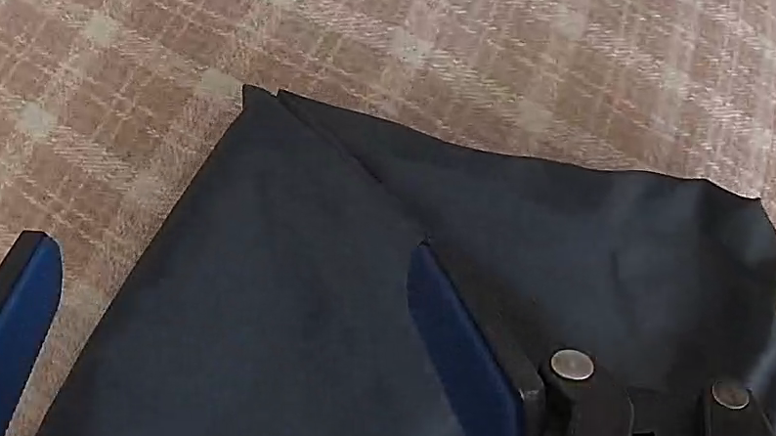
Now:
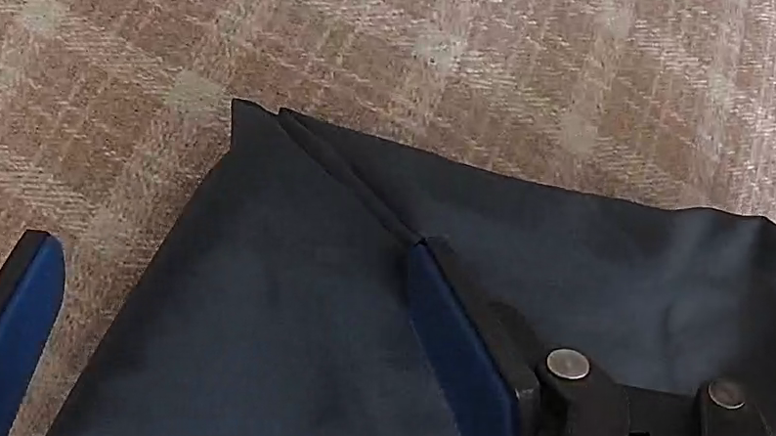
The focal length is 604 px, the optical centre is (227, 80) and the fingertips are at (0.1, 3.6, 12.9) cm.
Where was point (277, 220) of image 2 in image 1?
[274, 172]
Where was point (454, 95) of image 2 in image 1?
[423, 84]
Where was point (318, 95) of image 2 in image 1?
[312, 85]
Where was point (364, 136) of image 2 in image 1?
[347, 112]
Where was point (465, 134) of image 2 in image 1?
[432, 115]
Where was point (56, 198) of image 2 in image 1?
[107, 166]
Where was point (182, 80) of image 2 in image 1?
[208, 76]
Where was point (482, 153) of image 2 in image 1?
[447, 131]
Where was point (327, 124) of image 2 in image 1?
[317, 103]
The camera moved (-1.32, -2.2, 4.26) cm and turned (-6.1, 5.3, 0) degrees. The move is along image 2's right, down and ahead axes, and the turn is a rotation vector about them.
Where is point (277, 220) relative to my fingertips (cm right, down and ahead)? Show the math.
Same point in image 1: (274, 172)
Lens distortion: small
With the camera's turn undone = (274, 172) rotated by (6.1, -5.3, 0) degrees = (218, 107)
Shift in y = 107 - 220 = -113 px
Pixels from centre = 107 - 80 = 27 px
Depth = (focal length · move down - pixels from centre · move ahead) / shift = (604 · (-2.2) - 27 · 4.26) / (-113) = (-1328.8 - 115.02) / (-113) = -1443.82 / (-113) = 12.8 cm
Right of the camera = (x - centre x) · depth / focal length = (277 - 227) · 12.8 / 604 = 1.1 cm
Down from the camera = (y - centre y) · depth / focal length = (220 - 80) · 12.8 / 604 = 3.0 cm
From the fingertips = (right, down, depth) - fingertips = (1.1, 3.0, 12.8) - (0.1, 3.6, 12.9) = (1.0, -0.6, -0.1) cm
Between the fingers? yes
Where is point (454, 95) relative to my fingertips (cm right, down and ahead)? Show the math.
Same point in image 1: (423, 84)
Lens distortion: small
With the camera's turn undone = (423, 84) rotated by (6.1, -5.3, 0) degrees = (364, 20)
Shift in x = 364 - 454 = -90 px
Pixels from centre = 364 - 227 = 137 px
Depth = (focal length · move right - pixels from centre · move ahead) / shift = (604 · (-1.32) - 137 · 4.26) / (-90) = (-797.28 - 583.62) / (-90) = -1380.9 / (-90) = 15.3 cm
Right of the camera ≈ 6.1 cm
Down from the camera ≈ 0.4 cm
From the fingertips = (right, down, depth) - fingertips = (6.1, 0.4, 15.3) - (0.1, 3.6, 12.9) = (6.0, -3.2, 2.4) cm
Between the fingers? no
